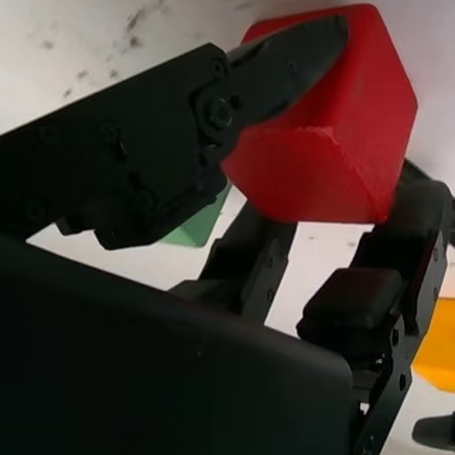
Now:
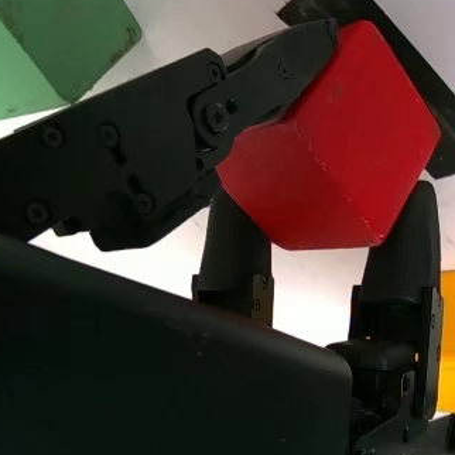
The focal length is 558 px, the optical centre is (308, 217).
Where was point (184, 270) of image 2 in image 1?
hidden
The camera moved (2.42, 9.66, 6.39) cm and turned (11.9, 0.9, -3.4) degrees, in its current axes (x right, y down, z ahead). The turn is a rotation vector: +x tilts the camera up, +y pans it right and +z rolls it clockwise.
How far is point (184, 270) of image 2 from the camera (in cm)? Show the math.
In image 1: hidden, so can't triangulate
Depth by eye ≈ 33.6 cm
